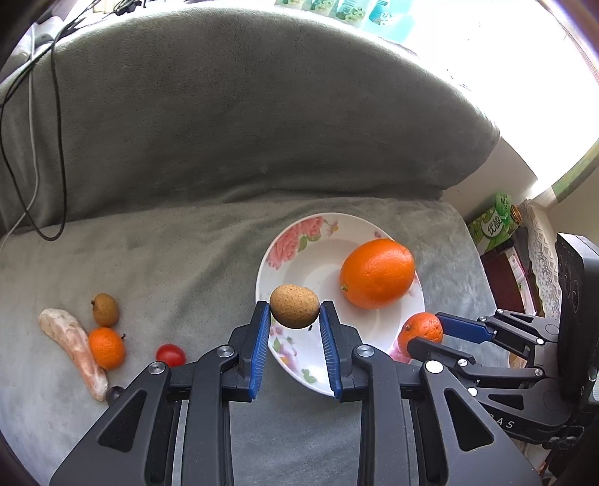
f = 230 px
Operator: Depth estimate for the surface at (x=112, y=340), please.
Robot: The camera is 13.0cm from the surface at (x=112, y=340).
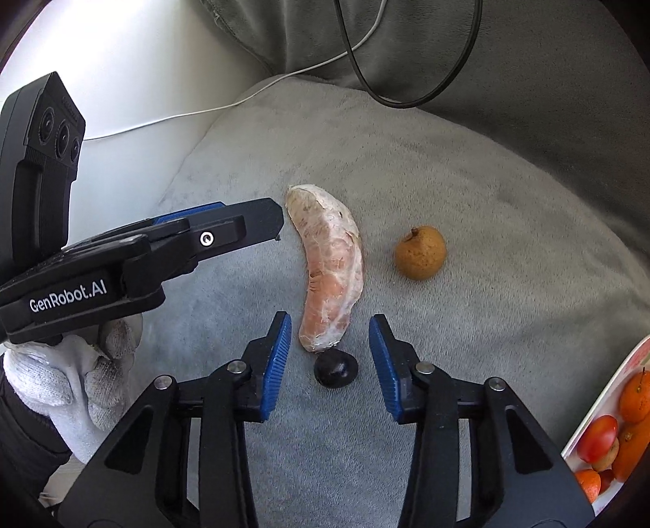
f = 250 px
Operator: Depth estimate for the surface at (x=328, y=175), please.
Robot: The camera is 17.3cm from the surface at (x=328, y=175).
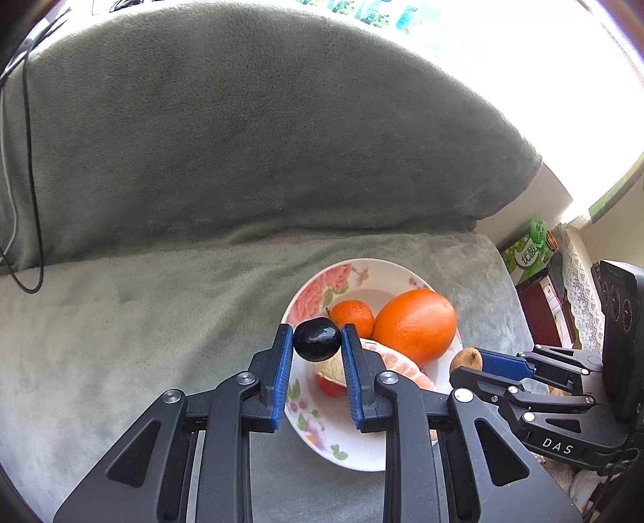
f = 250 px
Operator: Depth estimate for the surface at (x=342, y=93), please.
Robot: The camera is 13.1cm from the surface at (x=342, y=93).
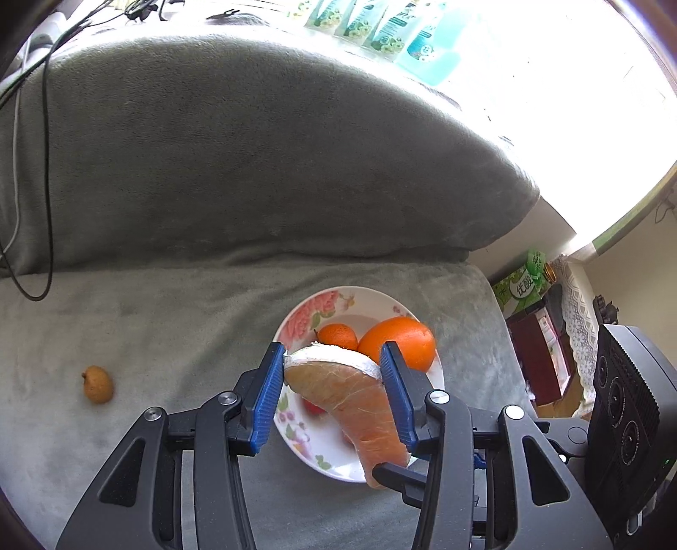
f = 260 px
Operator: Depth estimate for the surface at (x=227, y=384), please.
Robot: The camera is 18.6cm from the surface at (x=227, y=384).
